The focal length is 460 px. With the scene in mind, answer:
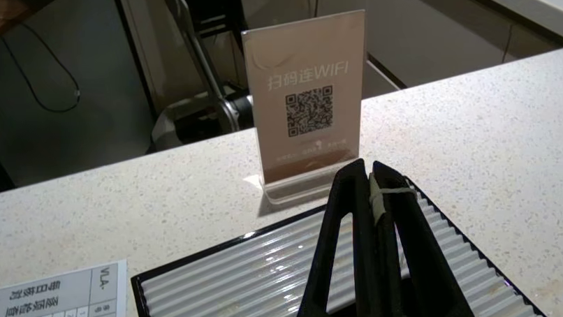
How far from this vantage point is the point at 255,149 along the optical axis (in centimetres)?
49.1

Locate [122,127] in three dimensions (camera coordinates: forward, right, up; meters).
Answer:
(1.743, -0.571, 0.107)

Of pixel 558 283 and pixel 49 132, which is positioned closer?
pixel 558 283

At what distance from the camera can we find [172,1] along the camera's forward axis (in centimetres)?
126.3

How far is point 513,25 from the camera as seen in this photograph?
2.839 ft

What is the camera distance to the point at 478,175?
0.43 meters

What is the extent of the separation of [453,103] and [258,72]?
0.933ft

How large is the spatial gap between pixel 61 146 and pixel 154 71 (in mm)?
418

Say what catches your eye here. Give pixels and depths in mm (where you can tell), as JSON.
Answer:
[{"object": "tea bag", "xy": [376, 200]}, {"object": "black cube box", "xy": [218, 307], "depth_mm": 340}]

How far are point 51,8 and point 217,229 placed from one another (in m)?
1.29

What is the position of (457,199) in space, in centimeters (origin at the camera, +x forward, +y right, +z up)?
(41.3, 16.7, -3.9)

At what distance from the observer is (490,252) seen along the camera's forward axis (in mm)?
361

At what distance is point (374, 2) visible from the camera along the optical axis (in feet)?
4.50

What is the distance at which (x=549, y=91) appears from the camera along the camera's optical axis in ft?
1.78

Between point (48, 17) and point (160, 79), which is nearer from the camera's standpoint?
point (48, 17)

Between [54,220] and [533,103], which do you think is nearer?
[54,220]

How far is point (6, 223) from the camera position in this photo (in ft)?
1.42

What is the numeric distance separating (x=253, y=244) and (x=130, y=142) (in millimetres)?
1509
